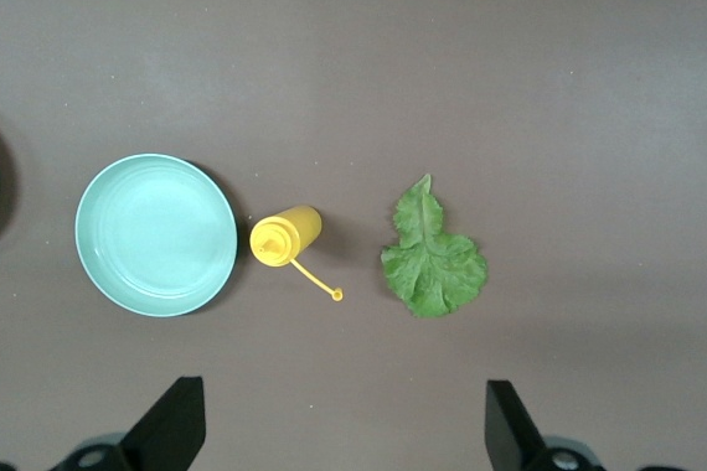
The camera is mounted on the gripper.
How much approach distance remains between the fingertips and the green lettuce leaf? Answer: approx. 40.9 cm
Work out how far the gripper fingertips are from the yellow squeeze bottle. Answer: approx. 28.7 cm
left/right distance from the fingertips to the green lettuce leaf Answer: 7.7 cm to the right
